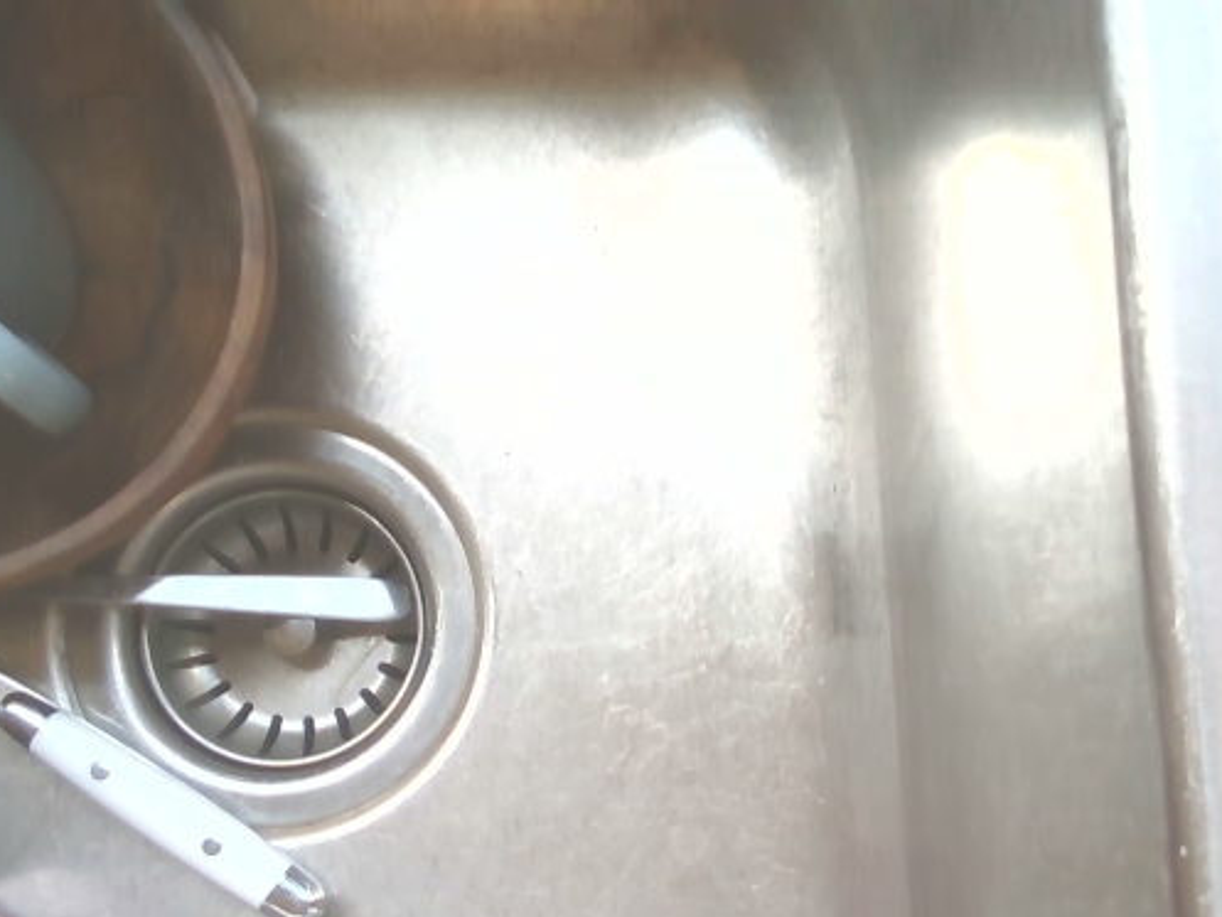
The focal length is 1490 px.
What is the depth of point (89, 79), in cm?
40.2
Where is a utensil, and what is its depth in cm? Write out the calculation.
Position in the image: (200, 834)
Edges: (83, 793), (117, 742)
Size in pixels = sqrt((117 - 83)**2 + (793 - 742)**2) = 61 px
Physical size ~ 1.5 cm
Distance from the camera = focal length * physical size / size in pixels = 1490 * 1.5 / 61 = 36.6 cm
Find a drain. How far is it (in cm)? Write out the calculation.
Position in the image: (298, 689)
Edges: (269, 494), (296, 765)
Size in pixels = sqrt((296 - 269)**2 + (765 - 494)**2) = 272 px
Physical size ~ 7.4 cm
Distance from the camera = focal length * physical size / size in pixels = 1490 * 7.4 / 272 = 40.5 cm
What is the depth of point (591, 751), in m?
0.399
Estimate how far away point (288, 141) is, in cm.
40.7
